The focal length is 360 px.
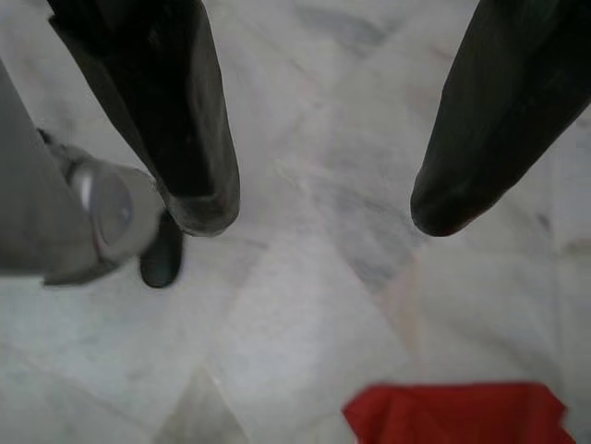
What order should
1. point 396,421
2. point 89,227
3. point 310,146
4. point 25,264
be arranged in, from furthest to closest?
1. point 310,146
2. point 396,421
3. point 89,227
4. point 25,264

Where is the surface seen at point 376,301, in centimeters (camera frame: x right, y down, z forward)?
(13.1, 12.5, 61.0)

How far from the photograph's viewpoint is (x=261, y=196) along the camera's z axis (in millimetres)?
618

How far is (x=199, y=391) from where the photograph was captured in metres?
0.571

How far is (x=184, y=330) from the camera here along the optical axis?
22.88 inches

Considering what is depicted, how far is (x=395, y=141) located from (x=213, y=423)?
56.0cm

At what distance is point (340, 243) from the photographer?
0.618 metres

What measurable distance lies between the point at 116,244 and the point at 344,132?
46.7cm

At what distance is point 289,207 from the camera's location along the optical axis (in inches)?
24.36

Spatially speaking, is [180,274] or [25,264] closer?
[25,264]

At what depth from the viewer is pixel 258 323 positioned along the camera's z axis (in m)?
0.591

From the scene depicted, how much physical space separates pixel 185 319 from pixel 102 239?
36.0 cm

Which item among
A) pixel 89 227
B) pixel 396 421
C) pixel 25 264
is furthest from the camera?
pixel 396 421

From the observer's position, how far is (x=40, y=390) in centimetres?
55.4

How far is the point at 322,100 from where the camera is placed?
2.123 ft

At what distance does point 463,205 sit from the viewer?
3.20 inches

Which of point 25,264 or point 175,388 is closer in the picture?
point 25,264

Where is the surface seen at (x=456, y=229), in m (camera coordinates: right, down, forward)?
(0.040, 0.001, 0.092)

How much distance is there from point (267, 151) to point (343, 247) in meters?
0.211

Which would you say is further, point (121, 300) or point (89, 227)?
point (121, 300)

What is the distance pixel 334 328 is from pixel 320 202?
0.696 feet

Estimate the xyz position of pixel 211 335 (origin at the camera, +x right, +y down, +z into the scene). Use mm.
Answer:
(-138, 175, 584)

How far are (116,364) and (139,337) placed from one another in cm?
5.4
